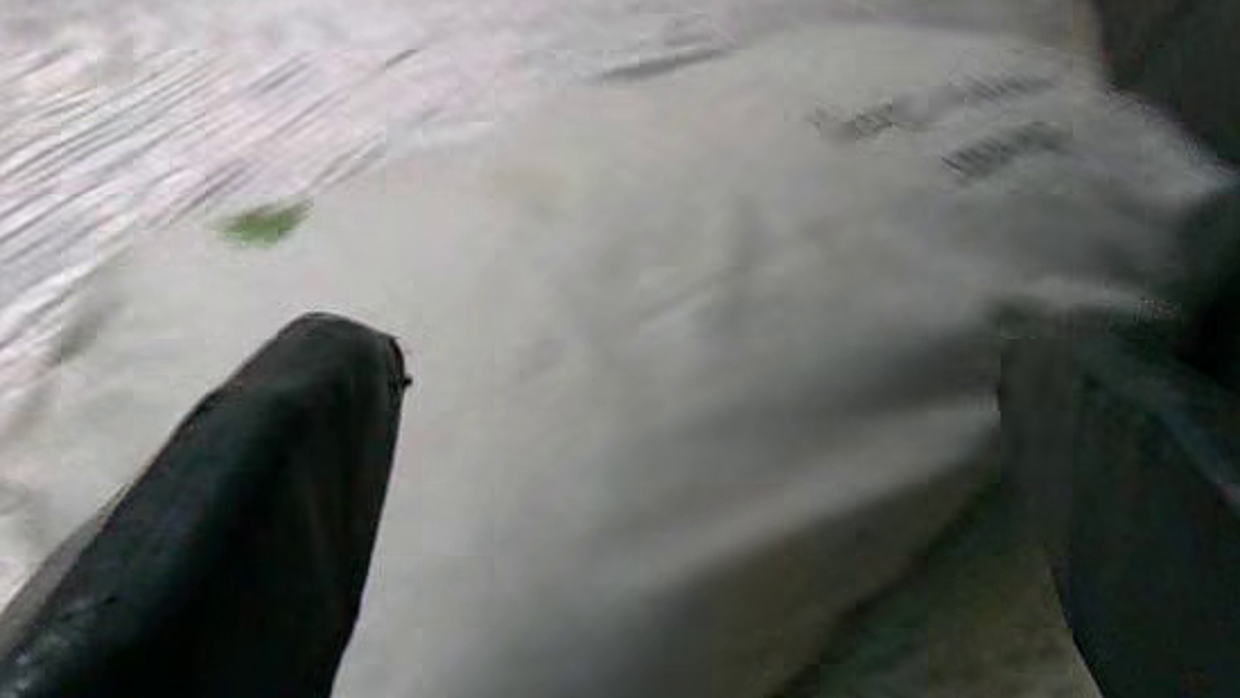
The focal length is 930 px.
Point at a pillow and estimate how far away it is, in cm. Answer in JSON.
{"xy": [701, 312], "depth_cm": 33.4}
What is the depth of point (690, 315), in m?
0.332
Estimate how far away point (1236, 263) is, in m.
0.491
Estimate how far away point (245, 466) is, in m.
0.067
